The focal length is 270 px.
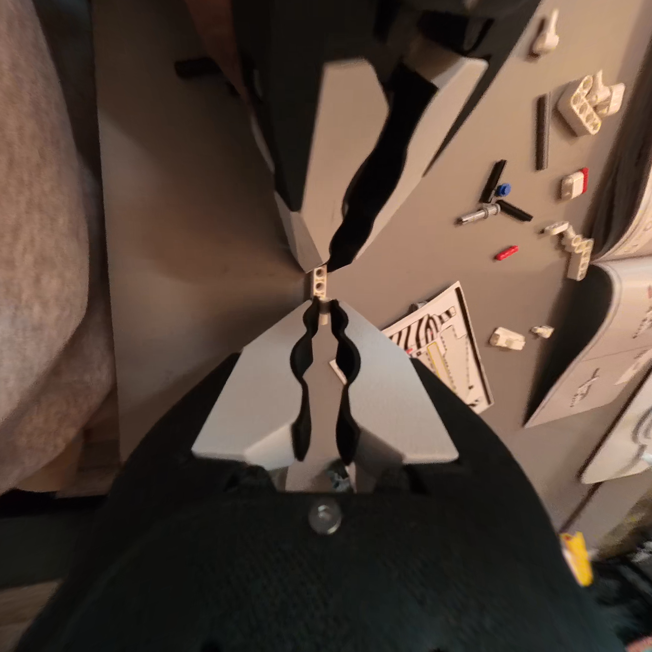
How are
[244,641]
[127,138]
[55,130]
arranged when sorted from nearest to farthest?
[244,641], [55,130], [127,138]

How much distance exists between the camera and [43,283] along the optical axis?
0.098 meters

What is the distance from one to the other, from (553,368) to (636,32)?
0.237 m

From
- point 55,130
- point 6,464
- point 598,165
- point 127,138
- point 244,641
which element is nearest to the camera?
point 244,641

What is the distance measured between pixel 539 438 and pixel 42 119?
17.36 inches

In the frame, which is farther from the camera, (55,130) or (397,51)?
(55,130)

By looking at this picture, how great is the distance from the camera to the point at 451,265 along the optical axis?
18.5cm

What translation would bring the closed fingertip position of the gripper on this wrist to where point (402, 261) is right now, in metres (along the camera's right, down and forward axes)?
(0.049, -0.026, 0.022)

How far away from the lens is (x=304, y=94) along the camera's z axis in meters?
0.060

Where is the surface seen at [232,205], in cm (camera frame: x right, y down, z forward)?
(-4.7, -6.0, 13.6)

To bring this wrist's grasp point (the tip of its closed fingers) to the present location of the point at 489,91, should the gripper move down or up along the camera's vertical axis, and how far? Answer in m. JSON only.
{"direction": "up", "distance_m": 0.112}

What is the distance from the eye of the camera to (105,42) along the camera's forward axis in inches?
4.06

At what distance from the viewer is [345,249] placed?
0.137 metres

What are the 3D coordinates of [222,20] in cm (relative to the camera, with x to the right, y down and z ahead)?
(-2.7, -8.0, 7.1)

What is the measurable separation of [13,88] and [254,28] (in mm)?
84

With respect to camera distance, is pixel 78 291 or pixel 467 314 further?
pixel 467 314

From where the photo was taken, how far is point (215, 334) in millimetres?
160

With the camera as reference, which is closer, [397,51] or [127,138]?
[397,51]

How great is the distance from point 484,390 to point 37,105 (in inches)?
12.22

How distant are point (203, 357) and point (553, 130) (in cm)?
25.2

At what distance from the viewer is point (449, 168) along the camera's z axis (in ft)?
0.519

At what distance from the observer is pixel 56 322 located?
10.6 cm

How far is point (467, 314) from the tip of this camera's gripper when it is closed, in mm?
116

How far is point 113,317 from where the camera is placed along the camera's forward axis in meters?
0.142

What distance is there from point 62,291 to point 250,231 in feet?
0.266

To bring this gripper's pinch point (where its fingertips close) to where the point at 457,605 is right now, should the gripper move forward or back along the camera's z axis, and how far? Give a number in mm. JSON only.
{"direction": "back", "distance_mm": 112}

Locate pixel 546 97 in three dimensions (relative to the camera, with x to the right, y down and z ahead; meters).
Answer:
(0.123, -0.127, 0.152)
